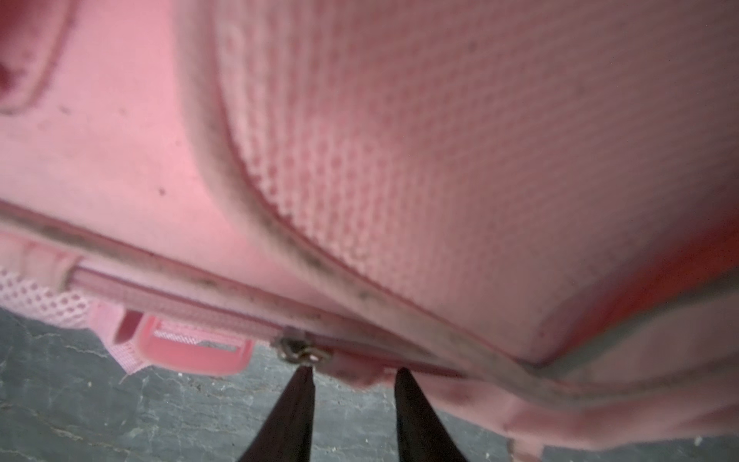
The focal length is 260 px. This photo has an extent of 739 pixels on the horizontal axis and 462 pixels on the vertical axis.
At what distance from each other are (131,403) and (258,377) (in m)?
0.077

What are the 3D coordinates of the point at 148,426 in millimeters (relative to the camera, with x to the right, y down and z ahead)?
(-125, 110, 156)

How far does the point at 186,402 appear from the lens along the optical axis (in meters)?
0.153

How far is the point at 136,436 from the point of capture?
0.517 ft

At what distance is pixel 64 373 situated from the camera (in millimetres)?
148

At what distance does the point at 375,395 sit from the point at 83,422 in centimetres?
17.6

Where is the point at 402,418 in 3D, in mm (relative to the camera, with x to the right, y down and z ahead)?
(14, 52, 77)

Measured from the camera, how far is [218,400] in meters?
0.153

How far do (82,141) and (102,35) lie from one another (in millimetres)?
17

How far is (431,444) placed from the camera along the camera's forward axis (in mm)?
60

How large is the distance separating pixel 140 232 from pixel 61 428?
198 millimetres

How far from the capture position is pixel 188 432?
158 millimetres

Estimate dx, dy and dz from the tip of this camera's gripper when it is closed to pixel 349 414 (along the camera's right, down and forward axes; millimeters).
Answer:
(-3, 53, 62)

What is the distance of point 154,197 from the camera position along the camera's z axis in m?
0.050

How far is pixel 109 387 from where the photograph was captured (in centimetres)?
15.0

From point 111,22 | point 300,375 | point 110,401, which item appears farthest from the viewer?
point 110,401

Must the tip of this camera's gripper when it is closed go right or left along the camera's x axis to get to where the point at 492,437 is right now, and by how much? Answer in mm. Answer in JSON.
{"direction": "right", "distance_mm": 87}

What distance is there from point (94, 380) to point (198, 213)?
175mm

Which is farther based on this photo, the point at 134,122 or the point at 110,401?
the point at 110,401

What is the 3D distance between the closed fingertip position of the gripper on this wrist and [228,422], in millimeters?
114

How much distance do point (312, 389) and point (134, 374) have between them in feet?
0.419

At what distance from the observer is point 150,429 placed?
0.514 feet

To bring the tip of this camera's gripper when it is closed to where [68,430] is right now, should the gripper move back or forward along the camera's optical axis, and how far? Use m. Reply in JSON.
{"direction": "forward", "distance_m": 0.062}

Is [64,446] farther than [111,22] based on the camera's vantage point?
Yes

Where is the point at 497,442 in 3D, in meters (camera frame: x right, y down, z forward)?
(0.090, 0.125, 0.164)

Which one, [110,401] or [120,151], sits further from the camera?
[110,401]

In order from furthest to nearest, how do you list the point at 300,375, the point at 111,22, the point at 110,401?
the point at 110,401 > the point at 300,375 > the point at 111,22
